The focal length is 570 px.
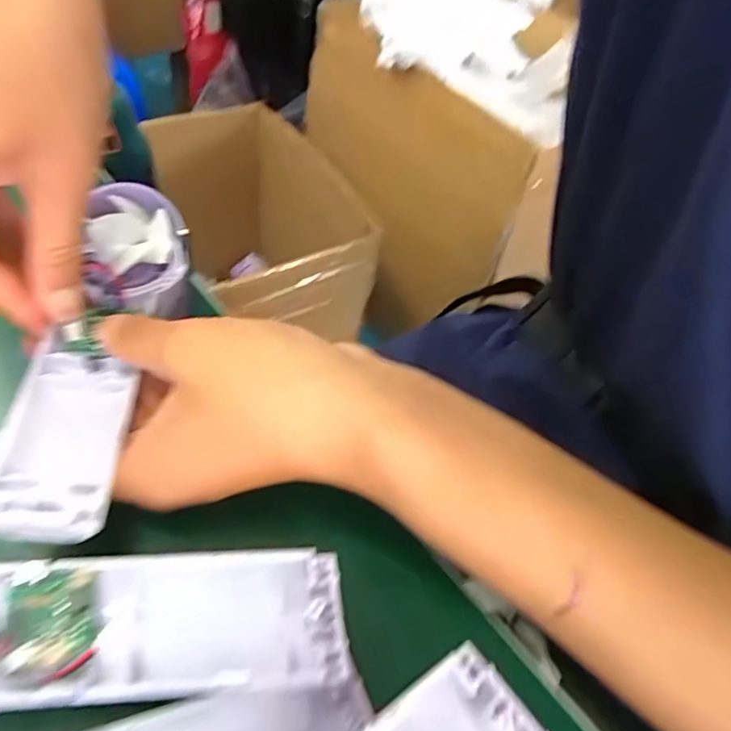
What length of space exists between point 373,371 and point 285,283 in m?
0.637

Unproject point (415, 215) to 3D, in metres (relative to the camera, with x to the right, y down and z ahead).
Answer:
(0.074, -0.249, 0.997)

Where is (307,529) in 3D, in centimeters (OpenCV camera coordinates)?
(-2.6, 6.9, 23.3)

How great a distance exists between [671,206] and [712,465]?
0.340ft

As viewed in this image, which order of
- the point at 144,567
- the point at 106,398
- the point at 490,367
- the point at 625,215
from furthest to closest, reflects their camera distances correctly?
the point at 490,367 → the point at 625,215 → the point at 106,398 → the point at 144,567

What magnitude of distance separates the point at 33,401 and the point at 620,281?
25.4 cm

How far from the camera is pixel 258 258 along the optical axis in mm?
1259

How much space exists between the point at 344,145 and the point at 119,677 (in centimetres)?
99.6

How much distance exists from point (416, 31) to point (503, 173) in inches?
10.27

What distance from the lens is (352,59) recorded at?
1060 millimetres

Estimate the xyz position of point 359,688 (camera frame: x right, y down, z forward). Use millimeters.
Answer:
(-3, 106, 180)

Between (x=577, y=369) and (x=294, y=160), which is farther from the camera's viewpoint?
(x=294, y=160)

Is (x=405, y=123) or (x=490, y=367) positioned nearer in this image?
(x=490, y=367)

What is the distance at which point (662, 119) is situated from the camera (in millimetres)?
227

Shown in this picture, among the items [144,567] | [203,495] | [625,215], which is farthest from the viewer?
[625,215]

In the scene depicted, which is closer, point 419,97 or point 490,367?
point 490,367

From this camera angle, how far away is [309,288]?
84.6 centimetres

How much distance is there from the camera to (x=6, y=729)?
0.148m

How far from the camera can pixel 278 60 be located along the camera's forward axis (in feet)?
4.597

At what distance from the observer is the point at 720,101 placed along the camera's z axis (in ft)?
0.672

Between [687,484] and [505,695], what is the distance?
0.448 feet

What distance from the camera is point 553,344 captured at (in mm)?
358

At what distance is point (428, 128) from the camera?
3.362ft
